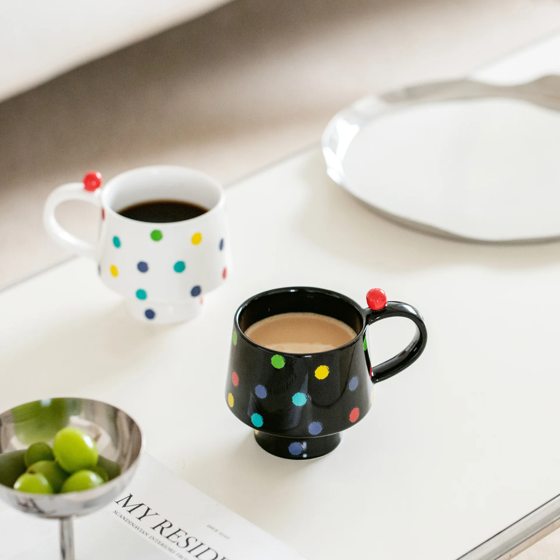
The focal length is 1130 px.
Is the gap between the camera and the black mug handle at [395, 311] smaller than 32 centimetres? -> no
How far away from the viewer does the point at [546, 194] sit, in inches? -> around 37.6 inches
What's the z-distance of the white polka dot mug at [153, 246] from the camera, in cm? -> around 74.9 centimetres
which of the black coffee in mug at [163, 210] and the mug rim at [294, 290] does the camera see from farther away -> the black coffee in mug
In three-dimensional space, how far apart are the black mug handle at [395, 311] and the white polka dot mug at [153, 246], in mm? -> around 183 millimetres
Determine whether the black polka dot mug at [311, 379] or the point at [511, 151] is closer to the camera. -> the black polka dot mug at [311, 379]
